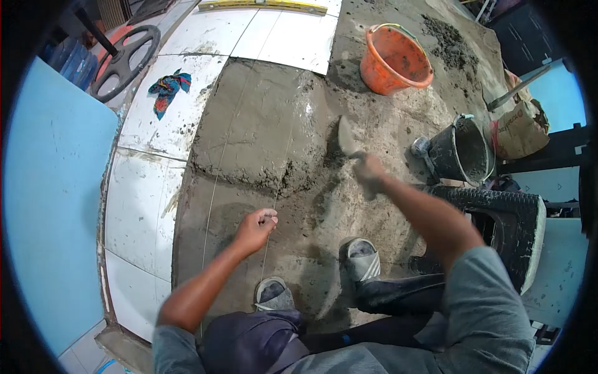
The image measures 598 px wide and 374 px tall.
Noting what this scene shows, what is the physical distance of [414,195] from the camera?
350 mm

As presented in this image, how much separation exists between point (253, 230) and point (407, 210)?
1.102 feet

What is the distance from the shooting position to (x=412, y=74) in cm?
56.0

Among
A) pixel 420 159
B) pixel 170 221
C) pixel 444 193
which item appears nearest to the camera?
pixel 170 221

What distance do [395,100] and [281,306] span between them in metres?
0.86

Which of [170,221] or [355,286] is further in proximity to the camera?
[355,286]

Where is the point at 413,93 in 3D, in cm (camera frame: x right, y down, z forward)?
(51.0, -42.8, 67.9)

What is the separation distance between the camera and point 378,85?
58.9 cm

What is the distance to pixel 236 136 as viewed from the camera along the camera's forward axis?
1.738 ft

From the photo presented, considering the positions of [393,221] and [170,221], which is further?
[393,221]

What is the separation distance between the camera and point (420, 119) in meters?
0.68

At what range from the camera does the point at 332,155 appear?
0.61m

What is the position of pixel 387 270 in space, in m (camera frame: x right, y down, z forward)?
(0.329, 0.307, 0.625)

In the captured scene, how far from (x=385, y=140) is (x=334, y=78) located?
0.29 metres

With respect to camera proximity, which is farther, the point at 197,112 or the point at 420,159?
the point at 420,159

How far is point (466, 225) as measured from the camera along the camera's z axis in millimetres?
230

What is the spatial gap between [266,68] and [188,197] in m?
0.49

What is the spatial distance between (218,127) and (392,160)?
60.2 centimetres

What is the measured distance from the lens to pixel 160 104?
0.47m

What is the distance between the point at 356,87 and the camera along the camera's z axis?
0.64 metres

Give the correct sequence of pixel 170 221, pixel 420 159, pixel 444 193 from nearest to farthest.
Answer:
1. pixel 170 221
2. pixel 444 193
3. pixel 420 159

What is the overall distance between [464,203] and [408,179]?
0.805 feet

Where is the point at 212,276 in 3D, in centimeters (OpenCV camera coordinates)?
(-17.0, 16.9, 31.7)
